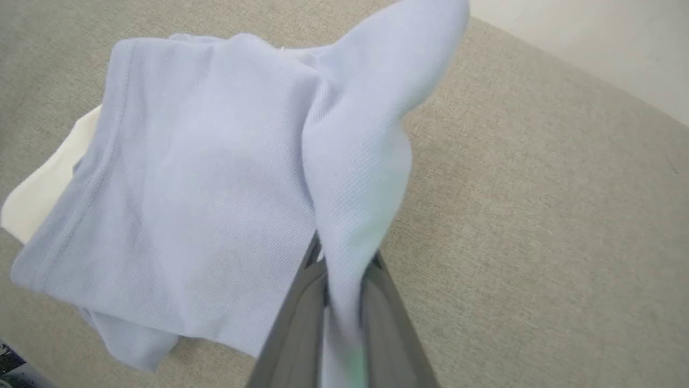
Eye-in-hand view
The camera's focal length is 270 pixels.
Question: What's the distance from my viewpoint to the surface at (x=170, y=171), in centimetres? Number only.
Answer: 15.3

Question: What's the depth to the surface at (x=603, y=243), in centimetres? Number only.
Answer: 20.2

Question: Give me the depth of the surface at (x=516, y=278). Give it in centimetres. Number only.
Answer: 18.6

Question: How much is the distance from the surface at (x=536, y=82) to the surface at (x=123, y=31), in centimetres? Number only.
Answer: 39.2

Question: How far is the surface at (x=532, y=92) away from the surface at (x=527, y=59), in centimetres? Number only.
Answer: 4.9

